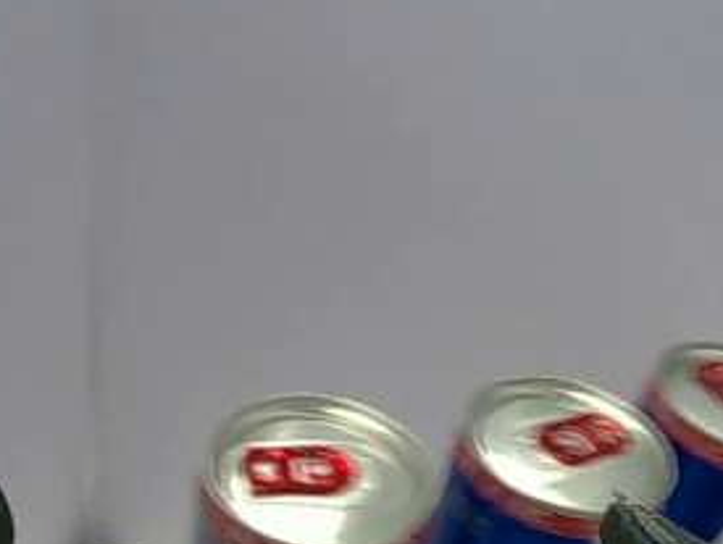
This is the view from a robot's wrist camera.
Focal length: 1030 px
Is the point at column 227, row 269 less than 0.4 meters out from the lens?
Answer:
no
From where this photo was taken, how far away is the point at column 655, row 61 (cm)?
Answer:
51.8 centimeters
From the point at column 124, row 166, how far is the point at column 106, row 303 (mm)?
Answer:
97 millimeters
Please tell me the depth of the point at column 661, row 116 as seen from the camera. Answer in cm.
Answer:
52.8 centimeters
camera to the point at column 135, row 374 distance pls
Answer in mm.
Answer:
686 millimeters
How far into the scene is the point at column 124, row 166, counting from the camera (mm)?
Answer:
620 millimeters
